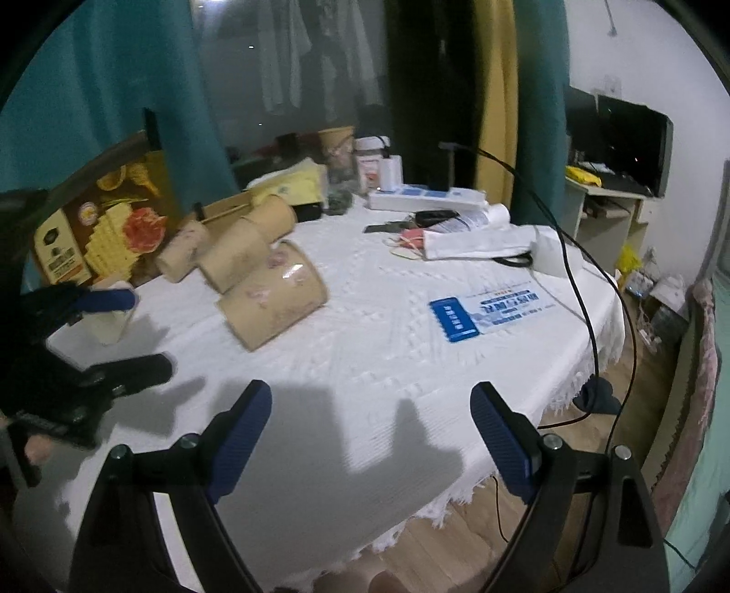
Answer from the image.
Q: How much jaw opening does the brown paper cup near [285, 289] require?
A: 5.8 centimetres
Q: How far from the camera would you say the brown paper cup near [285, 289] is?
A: 21.9 centimetres
